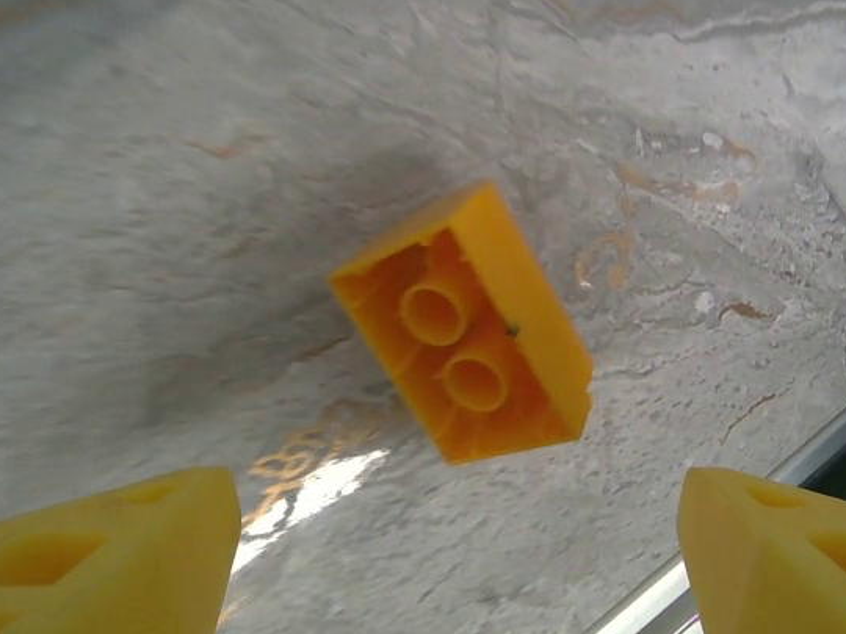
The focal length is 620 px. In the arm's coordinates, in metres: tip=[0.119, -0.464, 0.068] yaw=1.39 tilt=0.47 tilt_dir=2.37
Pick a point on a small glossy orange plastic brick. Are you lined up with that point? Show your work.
Small glossy orange plastic brick: at (450, 298)
Spot straight below the gripper: (399, 413)
Offset right in the picture ≈ 0.004 m
Offset up in the picture ≈ 0.029 m
Picture right, in the arm's axes = (cos(yaw), sin(yaw)) = (cos(1.39), sin(1.39)) = (0.180, 0.984)
Picture up, in the arm's axes = (-sin(yaw), cos(yaw)) = (-0.984, 0.180)
Move = offset right · picture right + offset up · picture up = 0.004 · (0.180, 0.984) + 0.029 · (-0.984, 0.180) = (-0.028, 0.009) m
New position = tip + move = (0.119, -0.464) + (-0.028, 0.009) = (0.091, -0.455) m
Length of the move = √((-0.028)² + 0.009²) = 0.029 m
Lined up (within 0.02 m)? 0.029 ≥ 0.02, so no
